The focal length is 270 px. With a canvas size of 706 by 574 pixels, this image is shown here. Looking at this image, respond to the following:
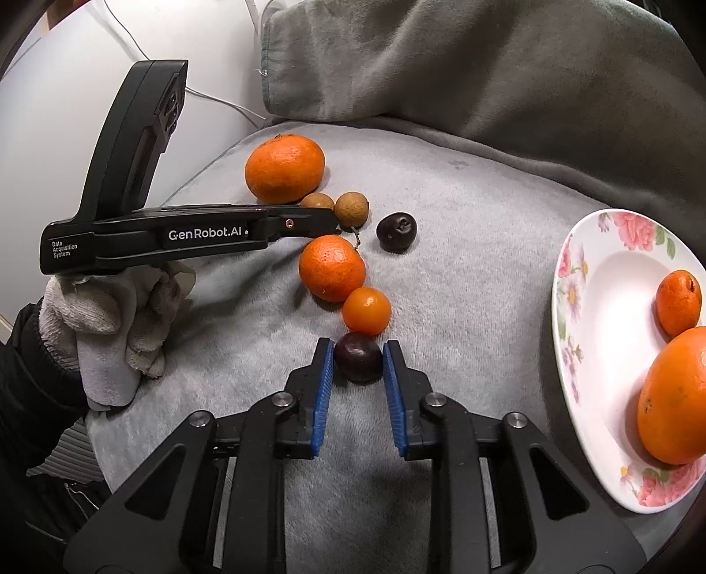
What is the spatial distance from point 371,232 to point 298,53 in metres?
0.302

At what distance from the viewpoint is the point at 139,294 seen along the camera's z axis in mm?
120

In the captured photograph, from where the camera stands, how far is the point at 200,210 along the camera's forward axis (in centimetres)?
10.5

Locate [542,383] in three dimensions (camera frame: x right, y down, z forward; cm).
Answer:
(8.9, 5.0, 10.0)

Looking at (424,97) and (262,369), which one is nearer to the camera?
(262,369)

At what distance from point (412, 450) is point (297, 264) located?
0.143 meters

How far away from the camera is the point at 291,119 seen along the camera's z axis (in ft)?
1.183

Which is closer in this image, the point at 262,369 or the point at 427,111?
the point at 262,369

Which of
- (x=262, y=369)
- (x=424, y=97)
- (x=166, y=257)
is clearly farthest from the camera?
(x=424, y=97)

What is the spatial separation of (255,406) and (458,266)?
13.0cm

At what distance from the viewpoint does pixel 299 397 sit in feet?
0.265

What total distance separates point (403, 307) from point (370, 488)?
9.3cm

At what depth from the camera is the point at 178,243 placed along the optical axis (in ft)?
0.303

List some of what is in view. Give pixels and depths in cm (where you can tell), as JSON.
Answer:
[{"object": "dark cherry", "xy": [357, 362], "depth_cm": 11.5}, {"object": "small orange fruit", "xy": [366, 311], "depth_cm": 12.5}, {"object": "small mandarin", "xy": [678, 302]}, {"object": "flowered plate", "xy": [613, 282]}, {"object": "cable", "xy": [212, 98]}]

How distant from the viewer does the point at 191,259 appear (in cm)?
21.1

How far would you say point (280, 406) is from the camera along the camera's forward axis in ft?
0.240

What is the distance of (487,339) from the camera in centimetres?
12.2

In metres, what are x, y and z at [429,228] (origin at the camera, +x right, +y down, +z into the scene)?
(0.050, -0.034, 0.176)
